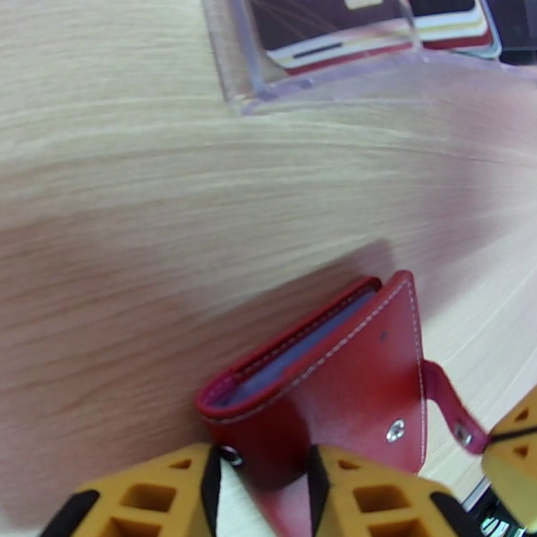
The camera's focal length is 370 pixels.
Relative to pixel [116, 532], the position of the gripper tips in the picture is higher.
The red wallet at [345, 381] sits 0.029 m from the gripper's fingertips.
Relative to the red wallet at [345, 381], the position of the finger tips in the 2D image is lower.
